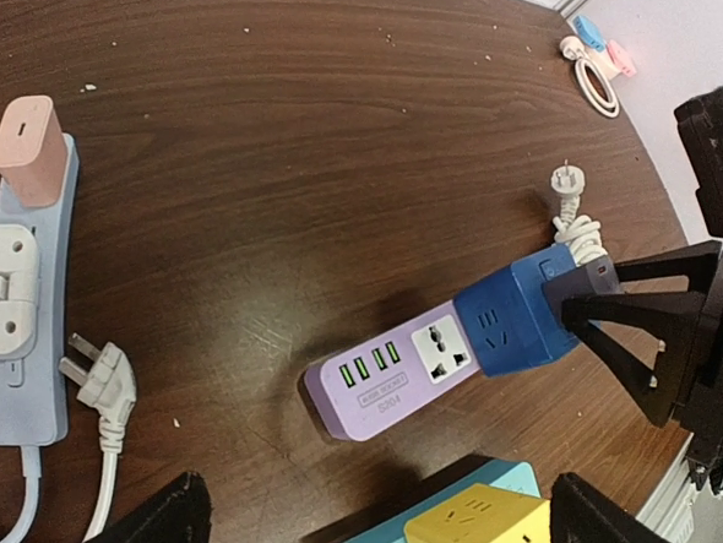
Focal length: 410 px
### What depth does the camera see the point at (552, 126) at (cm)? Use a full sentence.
The point at (552, 126) appears at a camera distance of 43.7cm.

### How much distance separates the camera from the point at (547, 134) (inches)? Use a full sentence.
The depth of the point at (547, 134) is 16.8in.

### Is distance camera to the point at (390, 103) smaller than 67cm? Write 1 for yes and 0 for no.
1

